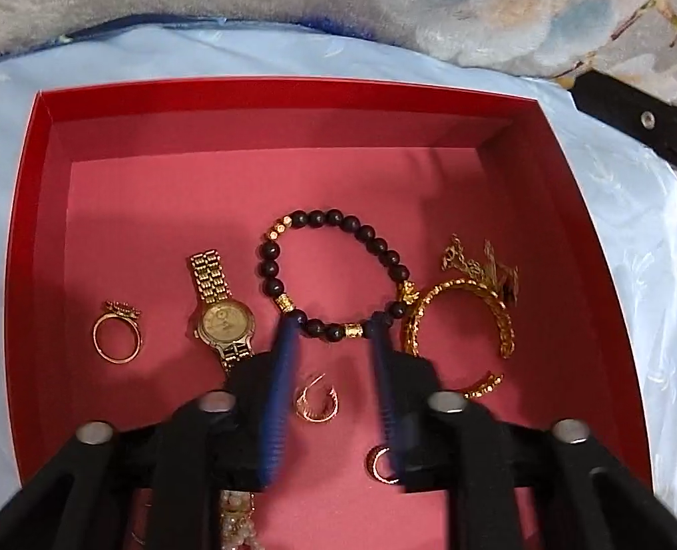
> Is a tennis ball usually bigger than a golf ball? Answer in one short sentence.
Yes, a tennis ball is bigger than a golf ball.
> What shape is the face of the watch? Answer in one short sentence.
The watch face is round.
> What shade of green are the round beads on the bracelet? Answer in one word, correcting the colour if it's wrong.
Black
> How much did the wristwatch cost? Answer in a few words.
Can't tell from the photo.
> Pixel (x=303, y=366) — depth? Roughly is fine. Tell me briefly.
Seen from the camera, pixel (x=303, y=366) lies at a depth of 16 cm.
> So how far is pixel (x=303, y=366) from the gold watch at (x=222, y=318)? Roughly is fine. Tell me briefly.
Between pixel (x=303, y=366) and the gold watch at (x=222, y=318), the distance is 4 cm.
